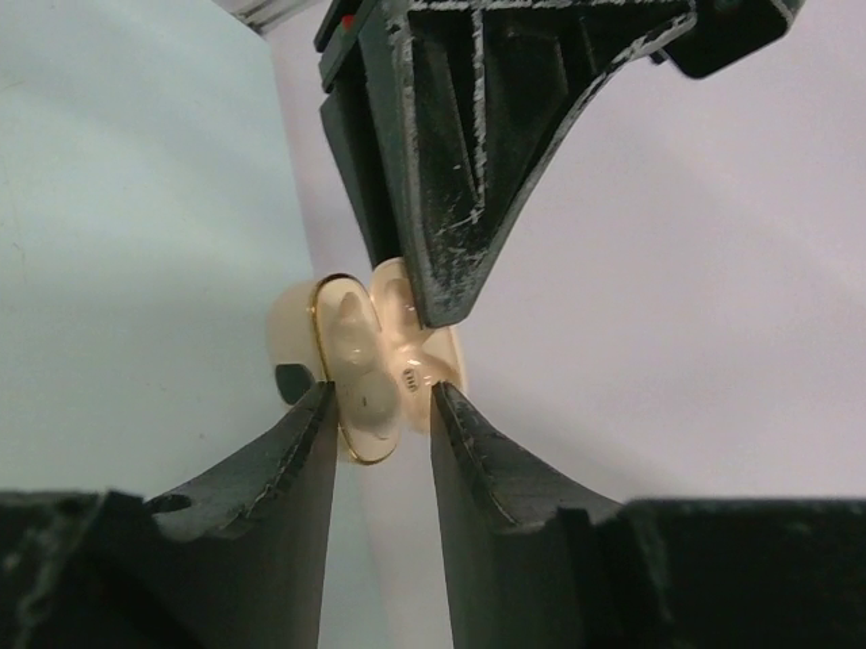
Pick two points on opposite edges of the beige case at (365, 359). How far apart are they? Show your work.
Real size ~ 5.2 cm
Opposite edges: (307, 283), (419, 430)
Size in the image = sqrt((419 - 307)**2 + (430 - 283)**2) = 185 px
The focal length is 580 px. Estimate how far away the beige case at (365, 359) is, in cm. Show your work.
Distance from the camera = focal length * real size / size in the image = 580 * 5.2 / 185 = 16.3 cm
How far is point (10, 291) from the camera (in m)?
0.396
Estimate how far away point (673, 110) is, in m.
0.585
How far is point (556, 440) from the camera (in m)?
0.619
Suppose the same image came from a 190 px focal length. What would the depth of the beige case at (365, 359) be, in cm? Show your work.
Distance from the camera = focal length * real size / size in the image = 190 * 5.2 / 185 = 5.3 cm
